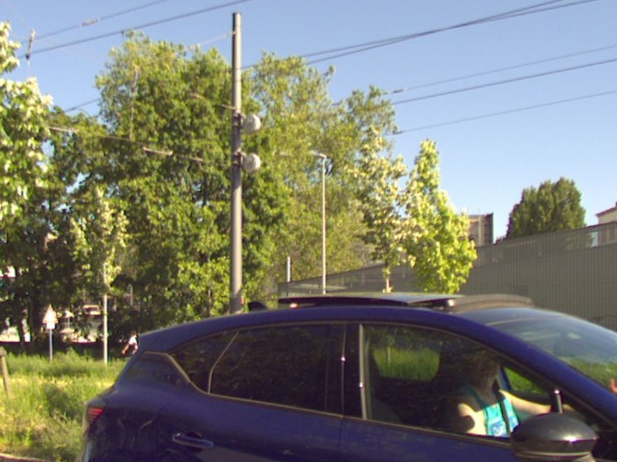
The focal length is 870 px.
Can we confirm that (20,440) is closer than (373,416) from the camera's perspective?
No

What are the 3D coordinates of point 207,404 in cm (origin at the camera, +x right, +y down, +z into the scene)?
(-44, 73, 372)

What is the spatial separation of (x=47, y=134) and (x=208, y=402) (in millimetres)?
9242

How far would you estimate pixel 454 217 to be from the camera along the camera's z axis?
116 ft

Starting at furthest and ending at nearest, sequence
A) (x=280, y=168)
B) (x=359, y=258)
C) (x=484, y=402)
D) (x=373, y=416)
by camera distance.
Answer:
1. (x=359, y=258)
2. (x=280, y=168)
3. (x=373, y=416)
4. (x=484, y=402)

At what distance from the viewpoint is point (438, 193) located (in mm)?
35871

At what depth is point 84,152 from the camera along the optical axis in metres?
53.5

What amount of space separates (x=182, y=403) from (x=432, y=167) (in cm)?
3299

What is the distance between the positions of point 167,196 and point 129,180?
2883 mm

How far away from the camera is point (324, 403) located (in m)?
4.39

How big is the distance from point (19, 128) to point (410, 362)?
9852mm

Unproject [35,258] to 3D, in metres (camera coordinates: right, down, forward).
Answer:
(-16.80, 1.60, 52.10)

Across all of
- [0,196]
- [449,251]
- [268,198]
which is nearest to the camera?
[0,196]

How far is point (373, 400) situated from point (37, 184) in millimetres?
8922

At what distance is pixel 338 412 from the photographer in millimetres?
4326

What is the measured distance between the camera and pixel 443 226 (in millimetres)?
35249

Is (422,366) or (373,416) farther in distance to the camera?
(373,416)

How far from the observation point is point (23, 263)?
50556 mm

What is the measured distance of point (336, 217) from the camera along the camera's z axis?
61.1 m

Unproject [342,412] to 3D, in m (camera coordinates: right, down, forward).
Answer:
(0.17, 0.88, 4.31)

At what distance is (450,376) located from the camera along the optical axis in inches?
132

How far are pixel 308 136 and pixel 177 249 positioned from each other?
755 inches

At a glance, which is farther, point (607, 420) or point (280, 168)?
point (280, 168)
